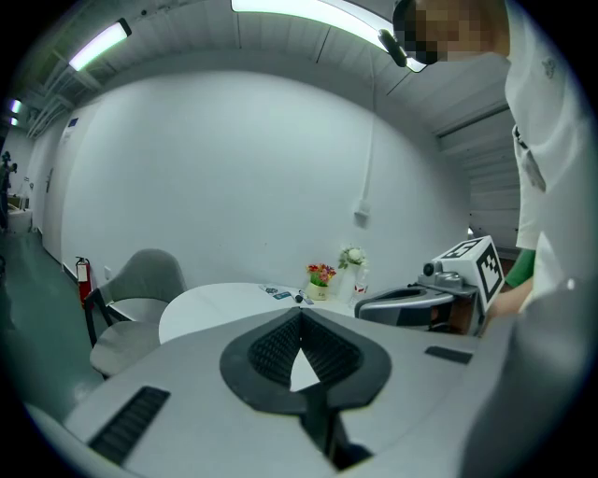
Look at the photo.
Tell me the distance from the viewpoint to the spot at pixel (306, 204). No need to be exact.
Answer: About 80 cm.
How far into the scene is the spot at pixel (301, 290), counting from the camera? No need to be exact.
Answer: About 78 cm.
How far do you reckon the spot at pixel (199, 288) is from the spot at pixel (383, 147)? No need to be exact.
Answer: About 148 cm.
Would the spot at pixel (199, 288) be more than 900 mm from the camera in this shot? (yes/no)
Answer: No.
